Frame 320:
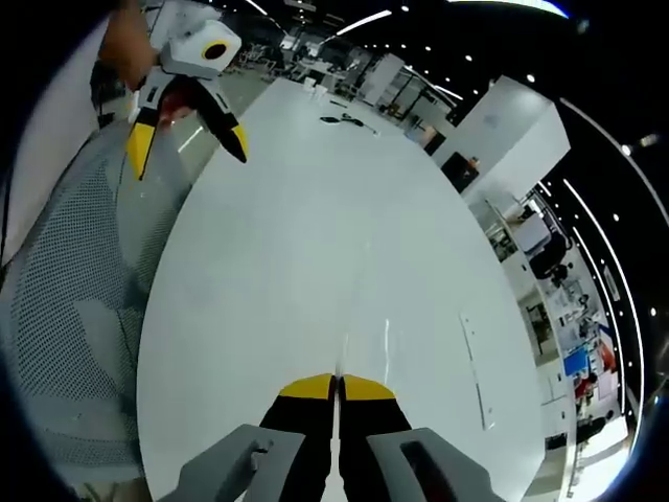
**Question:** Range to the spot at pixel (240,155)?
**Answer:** 220 millimeters

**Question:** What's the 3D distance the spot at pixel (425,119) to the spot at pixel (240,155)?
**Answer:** 6237 millimeters

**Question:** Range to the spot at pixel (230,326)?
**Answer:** 226 millimeters

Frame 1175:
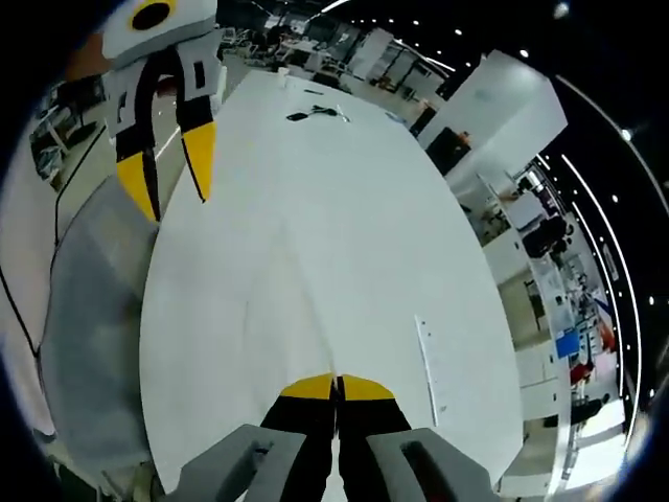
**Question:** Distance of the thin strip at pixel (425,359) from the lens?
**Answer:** 462 millimeters

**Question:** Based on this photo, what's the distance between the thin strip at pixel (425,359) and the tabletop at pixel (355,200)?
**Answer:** 465 millimeters

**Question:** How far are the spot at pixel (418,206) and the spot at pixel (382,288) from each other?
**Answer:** 443 millimeters

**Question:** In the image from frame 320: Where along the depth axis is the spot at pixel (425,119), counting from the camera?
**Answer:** 4518 millimeters

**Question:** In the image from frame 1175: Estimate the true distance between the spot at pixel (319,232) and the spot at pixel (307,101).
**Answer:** 879 millimeters

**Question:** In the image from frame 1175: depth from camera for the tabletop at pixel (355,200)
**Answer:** 613 millimeters

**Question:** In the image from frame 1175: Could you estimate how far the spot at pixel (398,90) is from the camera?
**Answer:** 4339 millimeters

